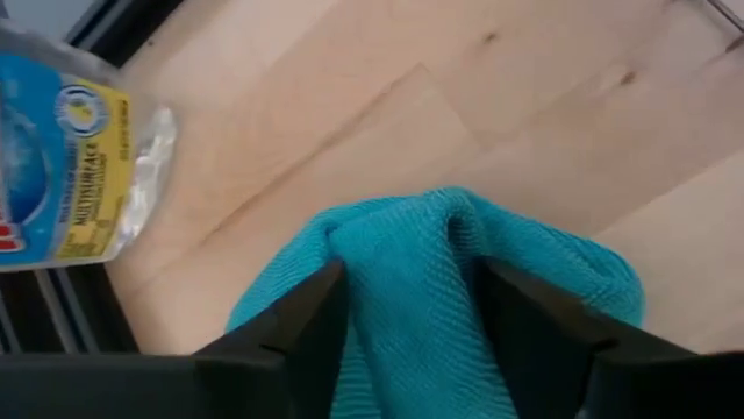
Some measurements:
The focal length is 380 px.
Distance and direction, both horizontal and vertical, from the gripper's aim to the teal towel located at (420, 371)? Answer in a sentence.
The gripper is lined up with the teal towel once it moves 0.2 cm to the right and 2.0 cm down.
